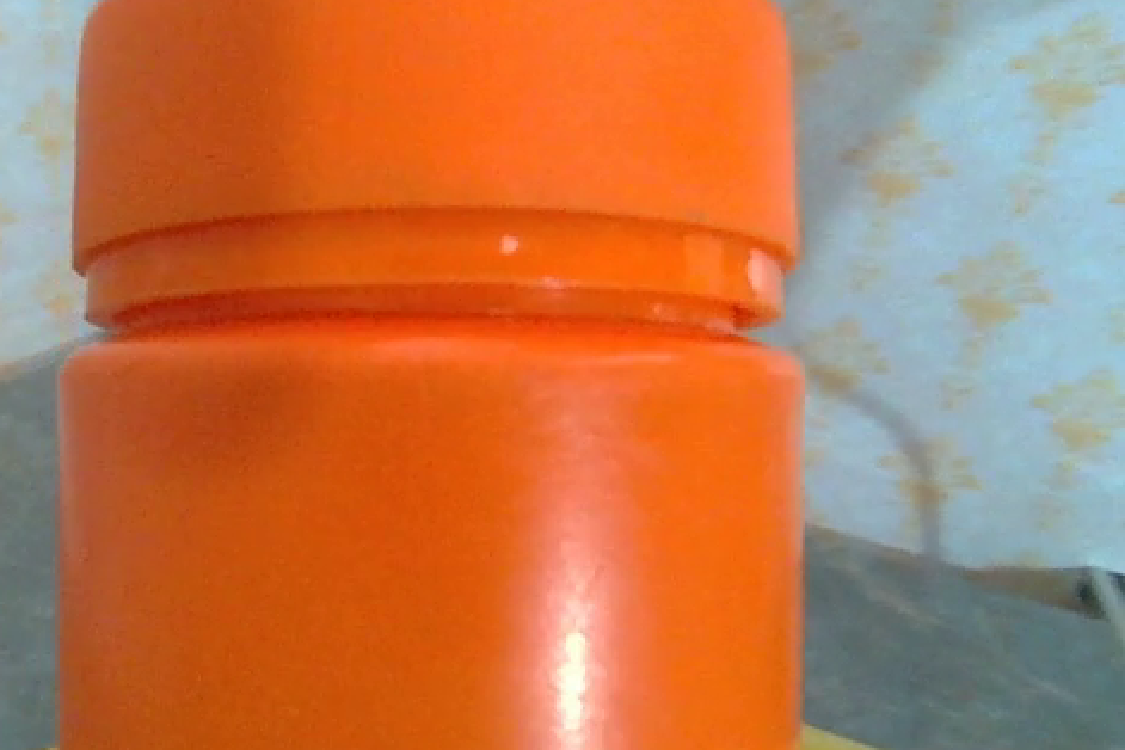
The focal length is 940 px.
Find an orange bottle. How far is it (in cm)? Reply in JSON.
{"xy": [433, 519], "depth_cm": 5.0}
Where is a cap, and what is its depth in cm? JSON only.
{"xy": [397, 84], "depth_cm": 5.1}
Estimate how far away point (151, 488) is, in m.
0.055
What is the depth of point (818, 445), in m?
0.623
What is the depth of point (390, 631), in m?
0.051
